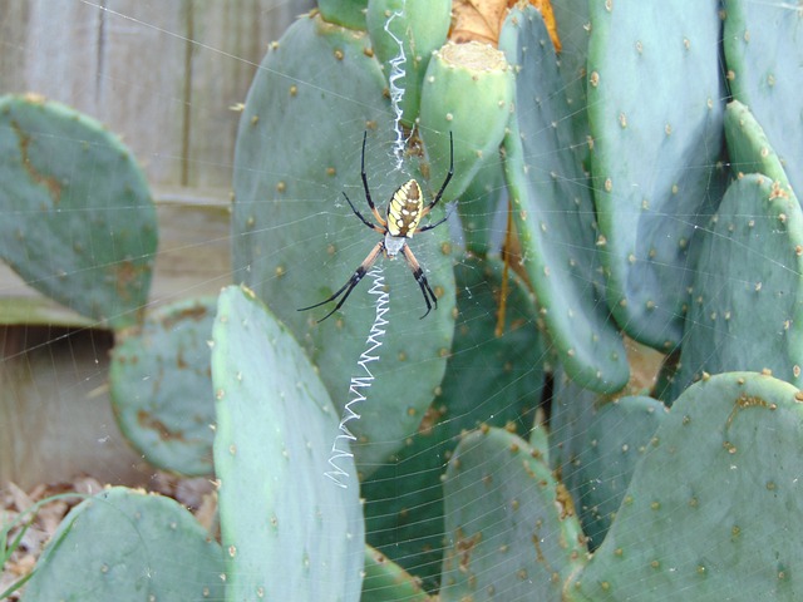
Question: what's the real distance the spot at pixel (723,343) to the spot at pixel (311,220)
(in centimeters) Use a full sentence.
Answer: The vector from the spot at pixel (723,343) to the spot at pixel (311,220) has a length of 12.3 centimeters.

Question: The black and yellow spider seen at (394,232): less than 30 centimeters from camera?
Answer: Nope.

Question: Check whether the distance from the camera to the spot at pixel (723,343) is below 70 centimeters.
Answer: Yep.

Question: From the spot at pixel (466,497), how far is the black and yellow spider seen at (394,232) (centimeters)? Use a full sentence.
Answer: The spot at pixel (466,497) and the black and yellow spider seen at (394,232) sit about 8.7 centimeters from each other.

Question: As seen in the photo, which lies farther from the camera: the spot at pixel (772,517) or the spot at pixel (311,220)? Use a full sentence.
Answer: Given the spot at pixel (772,517) and the spot at pixel (311,220), the farther one from the lens is the spot at pixel (311,220).

